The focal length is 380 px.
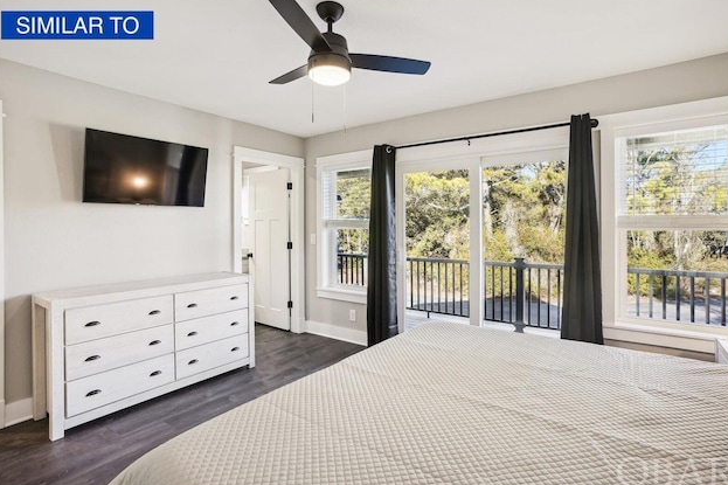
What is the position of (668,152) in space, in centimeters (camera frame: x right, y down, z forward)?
(220, -65, 268)

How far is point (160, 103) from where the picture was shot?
3335mm

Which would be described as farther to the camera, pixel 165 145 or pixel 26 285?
pixel 165 145

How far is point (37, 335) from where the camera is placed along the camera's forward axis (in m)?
2.63

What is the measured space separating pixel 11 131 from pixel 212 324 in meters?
1.94

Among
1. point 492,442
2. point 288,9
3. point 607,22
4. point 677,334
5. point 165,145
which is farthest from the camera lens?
point 165,145

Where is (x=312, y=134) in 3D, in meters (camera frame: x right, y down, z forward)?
(-0.63, -1.31, 4.58)

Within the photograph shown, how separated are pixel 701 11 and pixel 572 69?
0.77 m

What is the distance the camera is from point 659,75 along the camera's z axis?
2637 millimetres

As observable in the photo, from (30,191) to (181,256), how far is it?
1185 mm

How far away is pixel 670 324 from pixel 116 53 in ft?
14.0

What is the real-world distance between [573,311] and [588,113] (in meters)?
1.50

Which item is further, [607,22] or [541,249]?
[541,249]

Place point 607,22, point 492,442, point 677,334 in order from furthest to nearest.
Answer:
1. point 677,334
2. point 607,22
3. point 492,442

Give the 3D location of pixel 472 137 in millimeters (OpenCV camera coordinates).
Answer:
(996, -962, 3418)

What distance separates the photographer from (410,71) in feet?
6.68

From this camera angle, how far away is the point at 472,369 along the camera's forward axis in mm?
1674

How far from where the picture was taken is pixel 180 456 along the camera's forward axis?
1057mm

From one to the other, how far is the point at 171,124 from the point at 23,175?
3.86ft

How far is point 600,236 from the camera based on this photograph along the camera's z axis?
284 centimetres

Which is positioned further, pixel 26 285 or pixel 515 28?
pixel 26 285

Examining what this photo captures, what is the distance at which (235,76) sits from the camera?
9.25ft

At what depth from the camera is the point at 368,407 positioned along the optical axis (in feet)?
4.33
